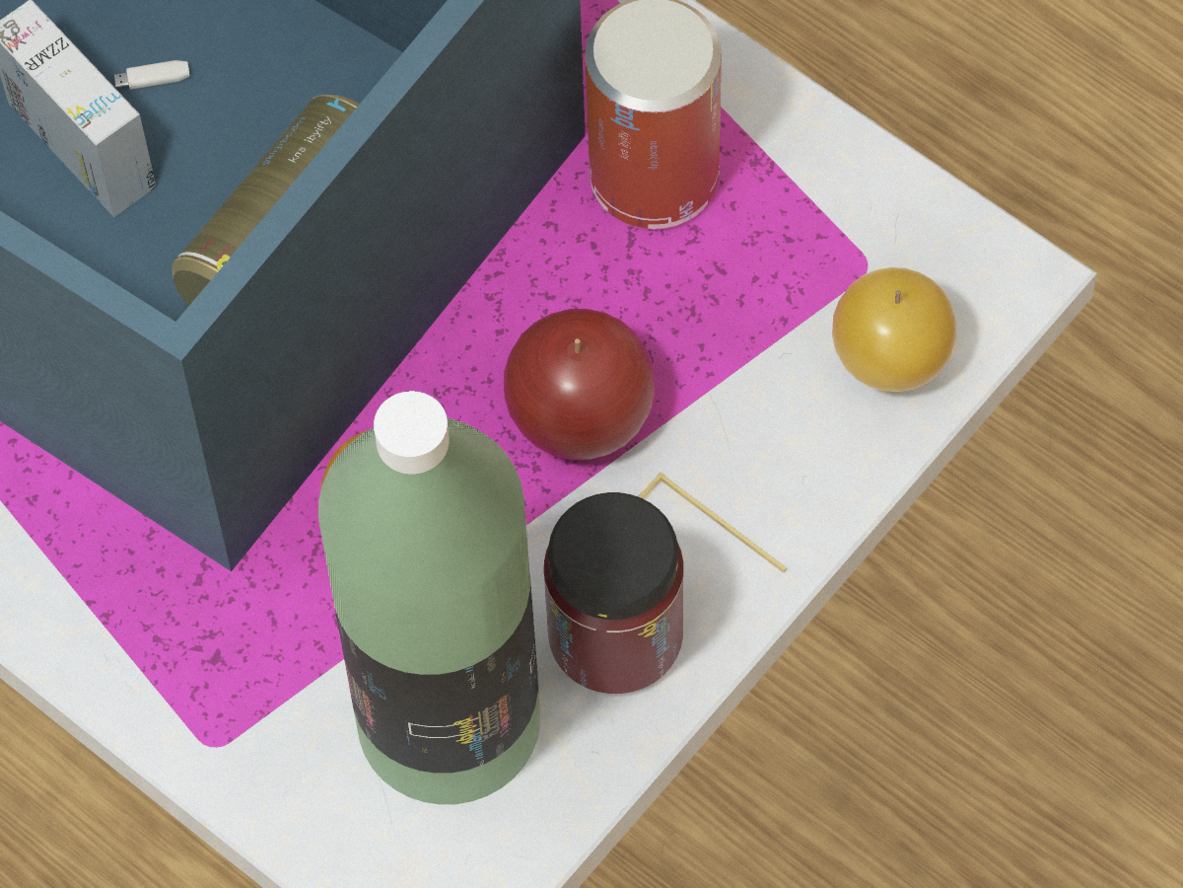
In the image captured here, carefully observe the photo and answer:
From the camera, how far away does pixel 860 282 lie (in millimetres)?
1945

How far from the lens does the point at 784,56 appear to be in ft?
10.042

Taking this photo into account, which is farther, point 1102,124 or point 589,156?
point 1102,124

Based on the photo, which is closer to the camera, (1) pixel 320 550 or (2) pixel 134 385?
(2) pixel 134 385

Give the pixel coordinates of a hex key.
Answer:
(712, 517)

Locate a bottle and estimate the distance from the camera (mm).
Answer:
(433, 602), 1671 mm

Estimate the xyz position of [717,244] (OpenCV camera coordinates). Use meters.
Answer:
(0.064, -0.101, 2.011)

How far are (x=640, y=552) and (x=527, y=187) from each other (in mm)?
262

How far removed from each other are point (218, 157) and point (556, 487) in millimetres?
257

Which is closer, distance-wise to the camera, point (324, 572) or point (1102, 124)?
point (324, 572)

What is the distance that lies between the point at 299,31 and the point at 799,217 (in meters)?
0.282

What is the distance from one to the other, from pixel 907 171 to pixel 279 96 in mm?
326

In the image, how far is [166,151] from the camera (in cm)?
203.8

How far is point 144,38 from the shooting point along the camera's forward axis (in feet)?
6.786

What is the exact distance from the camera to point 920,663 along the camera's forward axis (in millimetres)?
2830

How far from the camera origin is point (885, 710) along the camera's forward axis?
2814 mm

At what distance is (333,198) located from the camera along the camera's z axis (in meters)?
1.789

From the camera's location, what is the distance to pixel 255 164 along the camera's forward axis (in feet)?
6.670

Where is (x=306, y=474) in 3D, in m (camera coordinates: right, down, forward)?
(-0.140, 0.015, 1.951)
